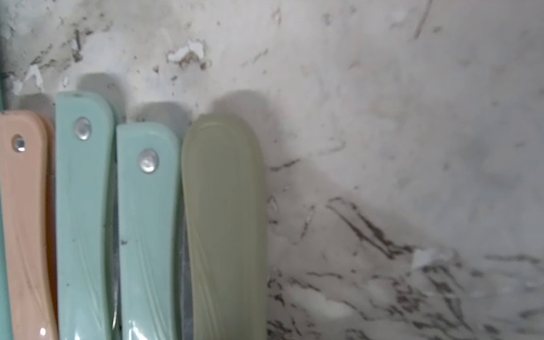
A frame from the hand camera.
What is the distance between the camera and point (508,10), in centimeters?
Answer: about 8.2 cm
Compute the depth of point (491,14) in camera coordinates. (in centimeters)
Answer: about 8.3 cm
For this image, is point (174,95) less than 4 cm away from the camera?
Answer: nope
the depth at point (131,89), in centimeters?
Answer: about 9.8 cm
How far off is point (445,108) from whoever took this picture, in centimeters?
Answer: about 8.4 cm
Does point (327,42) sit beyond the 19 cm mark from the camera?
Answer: nope
